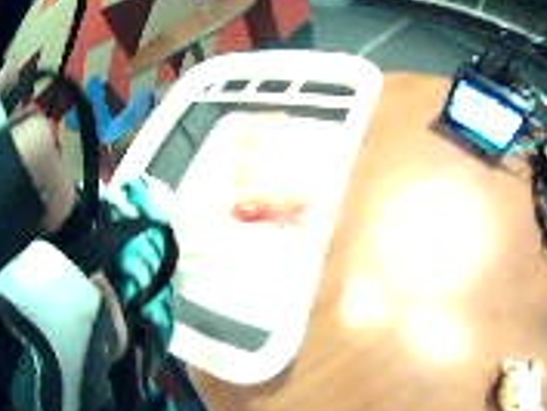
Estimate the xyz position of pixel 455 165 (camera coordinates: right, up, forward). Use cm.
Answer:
(24.9, 5.9, 28.5)

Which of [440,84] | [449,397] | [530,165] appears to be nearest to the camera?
[449,397]

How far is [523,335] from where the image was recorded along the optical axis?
0.531ft

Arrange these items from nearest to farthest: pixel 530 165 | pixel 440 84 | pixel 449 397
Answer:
pixel 449 397 < pixel 530 165 < pixel 440 84

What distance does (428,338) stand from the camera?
213 millimetres

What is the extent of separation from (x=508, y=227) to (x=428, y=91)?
27.9 cm

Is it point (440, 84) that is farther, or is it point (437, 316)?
point (440, 84)

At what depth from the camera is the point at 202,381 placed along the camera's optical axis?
0.28 meters

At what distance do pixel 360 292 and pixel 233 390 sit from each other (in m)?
0.20

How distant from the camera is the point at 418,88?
36.9cm

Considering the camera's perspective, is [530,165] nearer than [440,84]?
Yes

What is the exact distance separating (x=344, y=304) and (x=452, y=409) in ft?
0.59

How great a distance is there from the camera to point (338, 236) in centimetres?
29.9

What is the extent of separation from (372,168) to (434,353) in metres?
0.25

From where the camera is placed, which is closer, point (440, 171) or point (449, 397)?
point (449, 397)

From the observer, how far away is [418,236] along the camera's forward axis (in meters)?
0.26

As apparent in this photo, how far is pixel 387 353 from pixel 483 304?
12.8 centimetres

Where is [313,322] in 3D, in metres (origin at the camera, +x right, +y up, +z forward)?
(0.038, -0.132, 0.266)

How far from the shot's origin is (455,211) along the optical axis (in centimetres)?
25.9

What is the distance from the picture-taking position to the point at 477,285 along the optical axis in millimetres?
213

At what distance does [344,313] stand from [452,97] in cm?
33.3

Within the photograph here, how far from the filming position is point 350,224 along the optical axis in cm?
30.1

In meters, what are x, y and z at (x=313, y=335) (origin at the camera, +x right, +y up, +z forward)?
(0.036, -0.145, 0.260)
